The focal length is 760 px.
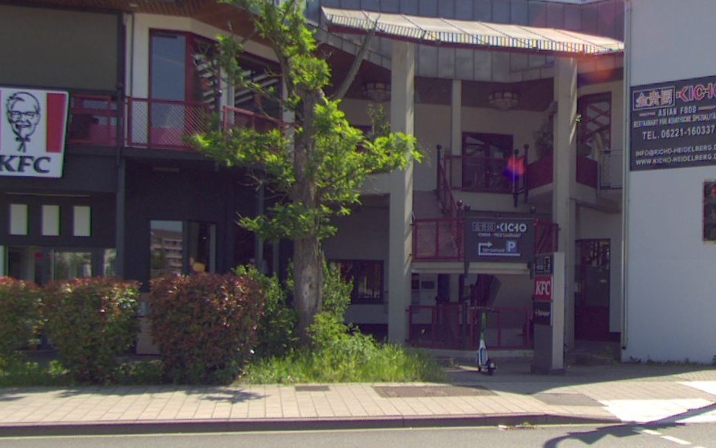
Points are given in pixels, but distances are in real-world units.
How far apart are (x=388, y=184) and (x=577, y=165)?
4637mm

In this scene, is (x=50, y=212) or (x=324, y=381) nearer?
(x=324, y=381)

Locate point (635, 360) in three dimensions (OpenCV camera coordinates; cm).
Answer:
(583, 274, 1535)

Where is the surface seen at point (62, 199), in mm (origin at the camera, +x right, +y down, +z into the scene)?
(-6071, -454, 16737)

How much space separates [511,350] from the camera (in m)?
16.1

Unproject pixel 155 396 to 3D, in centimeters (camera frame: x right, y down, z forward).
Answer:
(-256, 214, 999)

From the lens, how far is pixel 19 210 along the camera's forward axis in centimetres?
1664

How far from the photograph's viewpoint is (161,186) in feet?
55.7

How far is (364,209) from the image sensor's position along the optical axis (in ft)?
78.3

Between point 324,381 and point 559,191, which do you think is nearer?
point 324,381

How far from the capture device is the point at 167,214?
16.9 metres

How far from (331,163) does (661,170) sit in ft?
23.9

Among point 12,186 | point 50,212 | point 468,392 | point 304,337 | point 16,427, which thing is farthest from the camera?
point 50,212

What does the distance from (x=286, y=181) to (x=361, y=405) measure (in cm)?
490

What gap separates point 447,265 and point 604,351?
4.24 m

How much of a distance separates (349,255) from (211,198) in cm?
705

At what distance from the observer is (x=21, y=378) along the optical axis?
11.0m

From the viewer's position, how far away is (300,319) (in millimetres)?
12722

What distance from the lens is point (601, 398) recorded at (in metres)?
10.4

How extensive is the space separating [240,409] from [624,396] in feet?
17.5

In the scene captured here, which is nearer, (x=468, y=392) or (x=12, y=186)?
(x=468, y=392)

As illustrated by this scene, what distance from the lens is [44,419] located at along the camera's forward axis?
28.0 ft

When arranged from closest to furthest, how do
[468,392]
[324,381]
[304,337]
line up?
1. [468,392]
2. [324,381]
3. [304,337]
